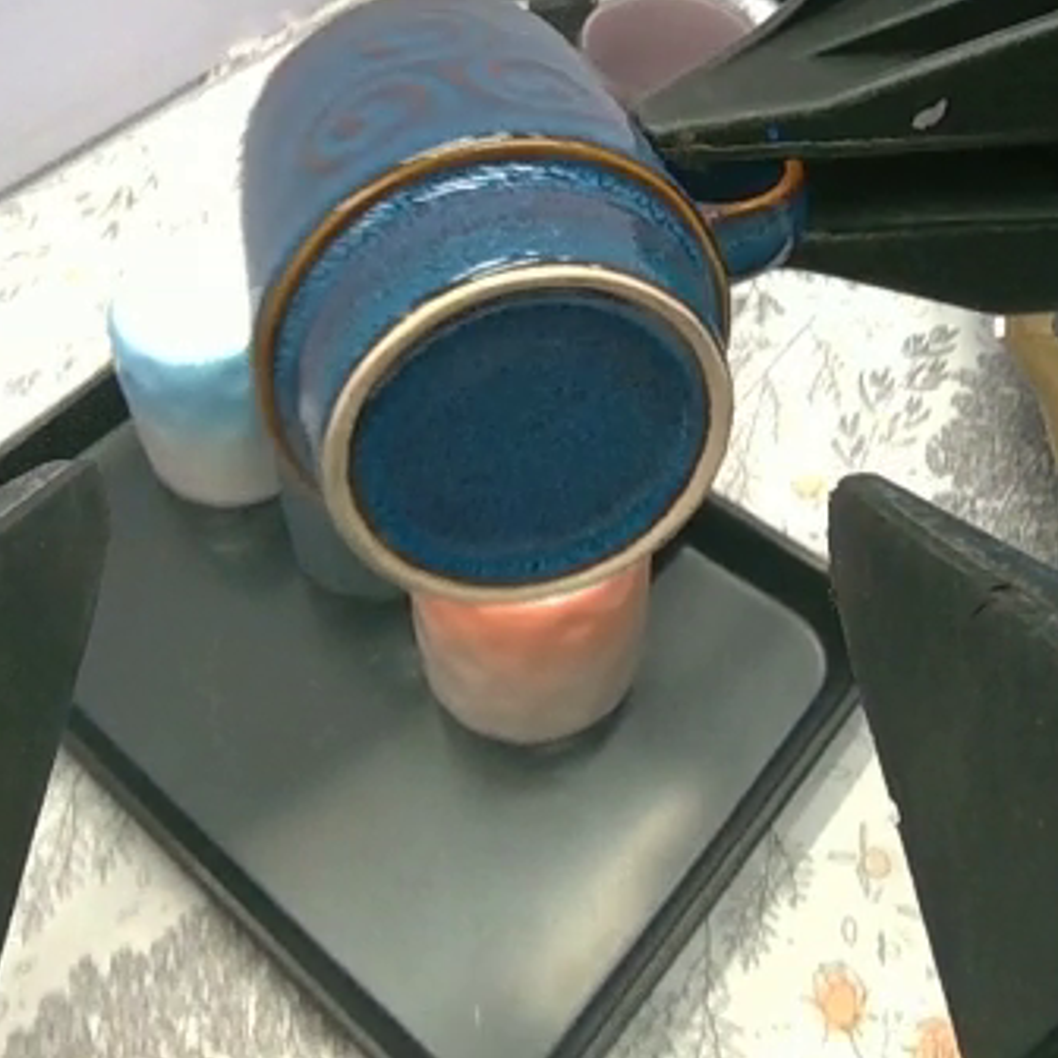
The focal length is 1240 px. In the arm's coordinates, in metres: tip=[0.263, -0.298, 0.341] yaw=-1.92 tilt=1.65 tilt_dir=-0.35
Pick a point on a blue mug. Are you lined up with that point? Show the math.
Blue mug: pixel (489, 281)
Going straight down, the gripper lands at: (464, 497)
Offset right in the image ≈ 0.003 m
Offset up in the image ≈ 0.005 m
Image right, in the arm's axes = (cos(yaw), sin(yaw)) = (cos(-1.92), sin(-1.92)) = (-0.342, -0.940)
Image up, in the arm's axes = (-sin(yaw), cos(yaw)) = (0.940, -0.342)
Move = offset right × image right + offset up × image up = 0.003 × (-0.342, -0.940) + 0.005 × (0.940, -0.342) = (0.004, -0.005) m
Target = tip + move = (0.263, -0.298) + (0.004, -0.005) = (0.267, -0.303) m
Length of the move = √(0.004² + (-0.005)²) = 0.006 m
Lined up (within 0.02 m)? 0.006 < 0.02, so yes
